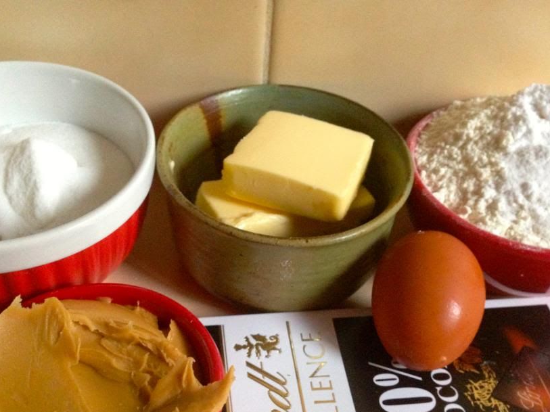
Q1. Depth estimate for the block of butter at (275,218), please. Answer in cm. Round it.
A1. about 40 centimeters

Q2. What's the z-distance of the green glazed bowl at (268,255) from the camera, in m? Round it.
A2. about 0.37 meters

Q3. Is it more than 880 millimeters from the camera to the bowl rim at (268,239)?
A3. no

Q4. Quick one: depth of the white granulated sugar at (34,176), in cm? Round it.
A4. about 37 centimeters

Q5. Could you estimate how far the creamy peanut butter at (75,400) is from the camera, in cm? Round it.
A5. about 33 centimeters

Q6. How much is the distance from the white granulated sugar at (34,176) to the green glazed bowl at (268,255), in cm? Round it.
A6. about 10 centimeters

